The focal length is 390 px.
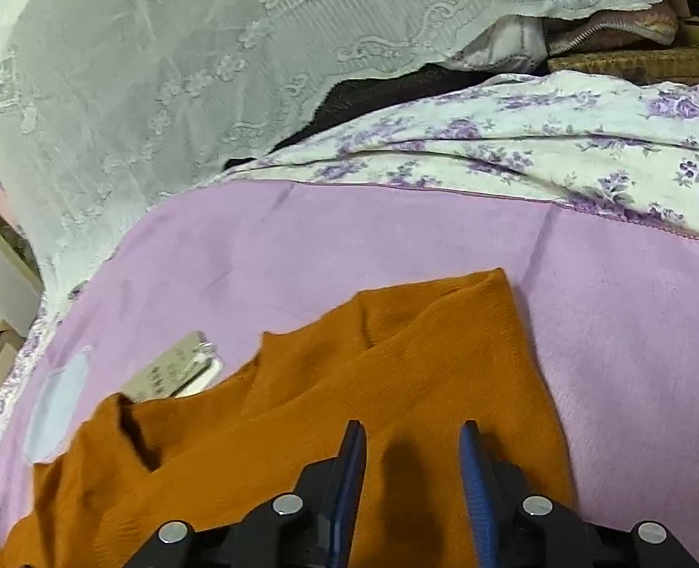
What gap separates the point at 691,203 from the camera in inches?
5.46

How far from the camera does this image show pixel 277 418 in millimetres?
172

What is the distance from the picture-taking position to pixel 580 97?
0.716ft

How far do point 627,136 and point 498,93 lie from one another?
0.16 metres

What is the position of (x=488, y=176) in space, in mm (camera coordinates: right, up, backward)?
(86, 71, -230)

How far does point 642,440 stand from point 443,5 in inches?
17.22

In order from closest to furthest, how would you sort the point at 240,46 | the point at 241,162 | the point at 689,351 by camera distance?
the point at 689,351 → the point at 240,46 → the point at 241,162

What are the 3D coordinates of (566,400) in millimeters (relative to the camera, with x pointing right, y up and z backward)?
(78, -41, -120)

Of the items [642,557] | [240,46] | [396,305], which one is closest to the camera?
[642,557]

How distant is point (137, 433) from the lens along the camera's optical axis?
20.8 centimetres

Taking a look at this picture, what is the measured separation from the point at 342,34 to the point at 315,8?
0.171 feet

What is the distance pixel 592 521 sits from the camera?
0.09 m

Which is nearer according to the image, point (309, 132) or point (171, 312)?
point (171, 312)

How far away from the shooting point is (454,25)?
35.0cm

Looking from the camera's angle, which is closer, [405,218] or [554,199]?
[554,199]

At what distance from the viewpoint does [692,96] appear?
0.17 metres

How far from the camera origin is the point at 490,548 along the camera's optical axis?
0.191ft

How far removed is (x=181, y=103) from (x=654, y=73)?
62.5cm

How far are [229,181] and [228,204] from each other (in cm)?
5.0

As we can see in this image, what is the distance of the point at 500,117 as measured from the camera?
0.25 metres

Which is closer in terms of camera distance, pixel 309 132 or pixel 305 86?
pixel 305 86

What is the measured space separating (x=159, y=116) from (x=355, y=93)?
1.091 feet

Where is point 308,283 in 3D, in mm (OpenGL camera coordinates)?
(-27, 1, -256)
